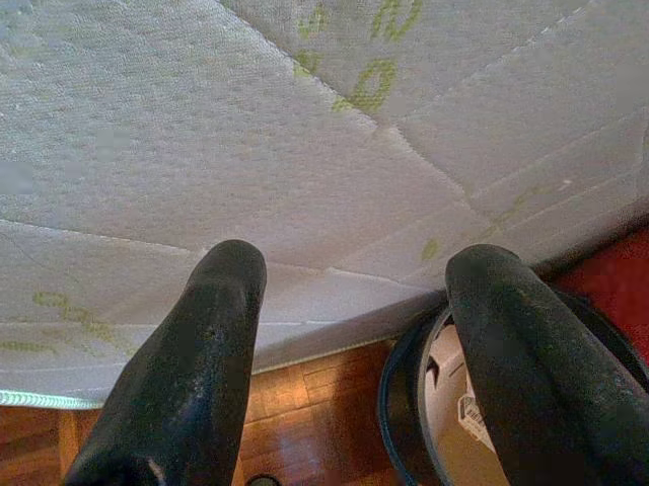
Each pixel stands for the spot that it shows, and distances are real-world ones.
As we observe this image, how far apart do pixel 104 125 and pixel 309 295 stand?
0.231 m

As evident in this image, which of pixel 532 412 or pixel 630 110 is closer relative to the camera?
pixel 532 412

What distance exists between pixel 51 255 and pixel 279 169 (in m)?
0.099

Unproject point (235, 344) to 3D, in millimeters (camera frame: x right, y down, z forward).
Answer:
(-16, 18, 71)

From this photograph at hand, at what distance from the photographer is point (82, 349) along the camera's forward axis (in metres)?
0.284

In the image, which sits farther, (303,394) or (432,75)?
(303,394)

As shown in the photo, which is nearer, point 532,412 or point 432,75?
point 532,412

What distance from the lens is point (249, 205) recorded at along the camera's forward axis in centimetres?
17.2

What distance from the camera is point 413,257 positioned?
1.032 feet

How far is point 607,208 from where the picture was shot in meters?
0.351

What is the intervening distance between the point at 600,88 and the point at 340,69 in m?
0.123

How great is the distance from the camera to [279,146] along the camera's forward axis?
144mm

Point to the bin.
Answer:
(402, 378)

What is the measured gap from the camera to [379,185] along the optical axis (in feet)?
0.627

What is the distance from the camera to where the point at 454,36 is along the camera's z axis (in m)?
0.124

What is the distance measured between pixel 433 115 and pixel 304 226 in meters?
0.082

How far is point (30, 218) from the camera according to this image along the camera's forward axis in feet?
0.456

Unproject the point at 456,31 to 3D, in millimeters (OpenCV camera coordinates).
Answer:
(39, -64, 122)
